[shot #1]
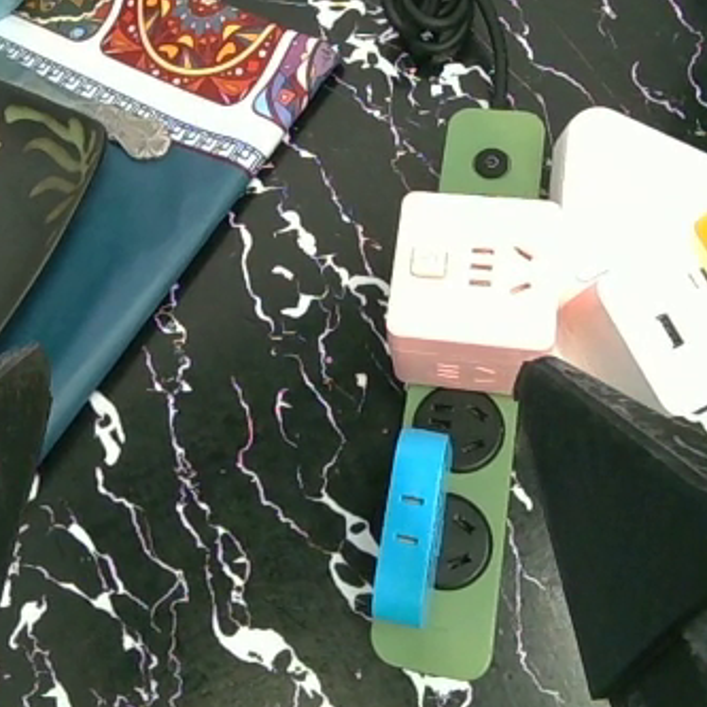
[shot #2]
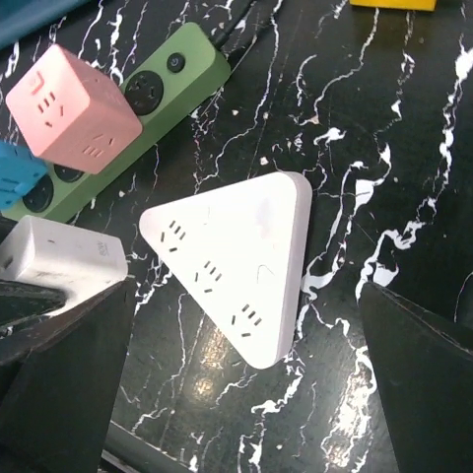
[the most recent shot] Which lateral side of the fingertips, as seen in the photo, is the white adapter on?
left
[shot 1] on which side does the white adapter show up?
right
